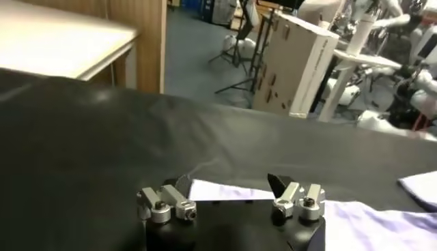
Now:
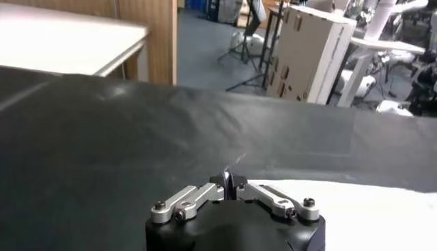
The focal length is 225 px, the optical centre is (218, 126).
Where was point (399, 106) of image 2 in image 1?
[379, 117]
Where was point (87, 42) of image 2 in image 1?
[74, 43]
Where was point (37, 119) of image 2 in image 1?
[17, 122]
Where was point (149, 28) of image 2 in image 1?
[139, 29]
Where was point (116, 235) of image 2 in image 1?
[86, 237]
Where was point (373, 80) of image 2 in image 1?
[358, 89]
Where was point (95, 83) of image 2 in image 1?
[78, 88]
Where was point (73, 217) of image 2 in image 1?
[46, 220]
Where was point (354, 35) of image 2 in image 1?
[337, 47]
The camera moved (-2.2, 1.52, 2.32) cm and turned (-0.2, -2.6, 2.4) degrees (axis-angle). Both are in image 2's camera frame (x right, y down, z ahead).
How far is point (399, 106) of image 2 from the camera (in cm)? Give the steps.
In image 1: (379, 117)
Lens distortion: small
With the camera's turn undone = (379, 117) rotated by (0.2, 2.6, -2.4) degrees = (394, 109)
Disparity in x = 394 − 399 = -5 px, too small to triangulate
Depth by eye ≈ 182.1 cm
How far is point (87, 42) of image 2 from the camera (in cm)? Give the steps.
In image 1: (74, 43)
Lens distortion: small
With the camera's turn undone = (74, 43) rotated by (0.2, 2.6, -2.4) degrees = (85, 50)
Disparity in y = 50 − 42 = 8 px, too small to triangulate
Depth by eye ≈ 62.7 cm
